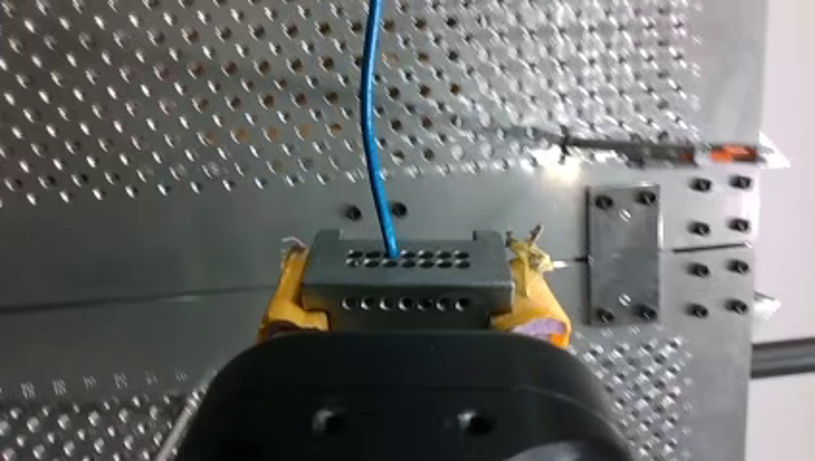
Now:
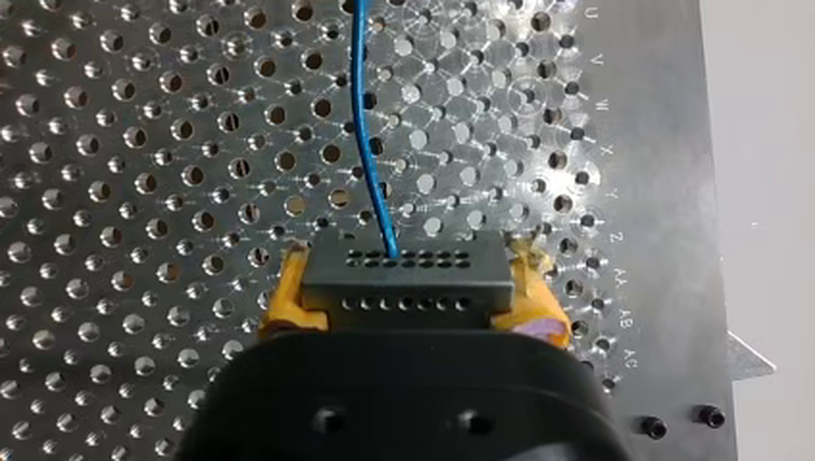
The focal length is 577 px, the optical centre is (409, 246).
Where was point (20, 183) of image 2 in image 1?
out of view
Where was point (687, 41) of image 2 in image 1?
out of view
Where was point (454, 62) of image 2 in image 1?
out of view
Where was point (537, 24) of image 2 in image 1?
out of view
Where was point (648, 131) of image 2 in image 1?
out of view
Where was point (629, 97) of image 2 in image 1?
out of view
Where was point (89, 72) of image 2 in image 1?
out of view
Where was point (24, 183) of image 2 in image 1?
out of view
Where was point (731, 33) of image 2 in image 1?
out of view
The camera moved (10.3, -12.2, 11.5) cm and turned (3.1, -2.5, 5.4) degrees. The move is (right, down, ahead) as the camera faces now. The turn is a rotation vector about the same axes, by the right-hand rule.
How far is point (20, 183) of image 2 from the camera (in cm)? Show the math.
Same point in image 1: out of view, so can't triangulate
Depth by eye ≈ 26.0 cm
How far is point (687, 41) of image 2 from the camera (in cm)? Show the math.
Same point in image 1: out of view, so can't triangulate
Depth by eye ≈ 27.0 cm
